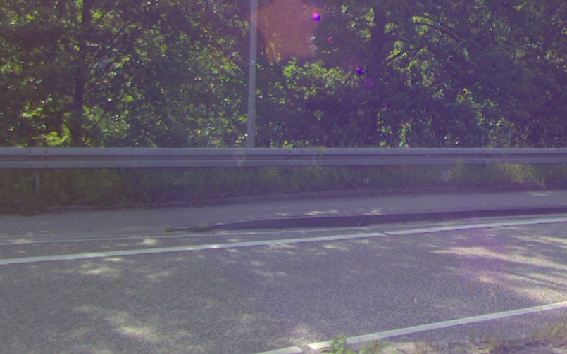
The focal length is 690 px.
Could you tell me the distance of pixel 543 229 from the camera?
9200 mm

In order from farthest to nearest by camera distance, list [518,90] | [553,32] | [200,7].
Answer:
[553,32] → [518,90] → [200,7]

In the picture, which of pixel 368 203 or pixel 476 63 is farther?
pixel 476 63

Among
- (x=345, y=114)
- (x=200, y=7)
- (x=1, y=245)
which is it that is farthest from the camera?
(x=345, y=114)

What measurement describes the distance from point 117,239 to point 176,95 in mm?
6916

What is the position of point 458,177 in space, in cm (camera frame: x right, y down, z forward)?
(340, 2, 1318)

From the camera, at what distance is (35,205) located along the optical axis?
1107 centimetres

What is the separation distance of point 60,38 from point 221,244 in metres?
6.56

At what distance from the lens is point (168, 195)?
38.4ft

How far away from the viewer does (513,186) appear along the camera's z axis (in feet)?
43.1

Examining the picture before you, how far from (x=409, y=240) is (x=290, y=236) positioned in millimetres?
1483

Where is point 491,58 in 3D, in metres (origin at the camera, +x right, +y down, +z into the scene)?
(5.98, -3.29, 19.21)

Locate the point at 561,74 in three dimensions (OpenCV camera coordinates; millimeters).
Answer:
(9276, -3266, 21980)

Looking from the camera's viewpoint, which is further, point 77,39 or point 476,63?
point 476,63

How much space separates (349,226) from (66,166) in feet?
15.8

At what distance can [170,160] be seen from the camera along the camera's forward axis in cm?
1178

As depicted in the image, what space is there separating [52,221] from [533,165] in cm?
910

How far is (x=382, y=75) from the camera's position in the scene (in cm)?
1714

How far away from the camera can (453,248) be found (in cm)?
780

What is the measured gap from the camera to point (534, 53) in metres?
21.9

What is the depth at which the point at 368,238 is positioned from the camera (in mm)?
8650

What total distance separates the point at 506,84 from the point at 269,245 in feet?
35.0

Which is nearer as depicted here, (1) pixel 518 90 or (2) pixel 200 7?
(2) pixel 200 7
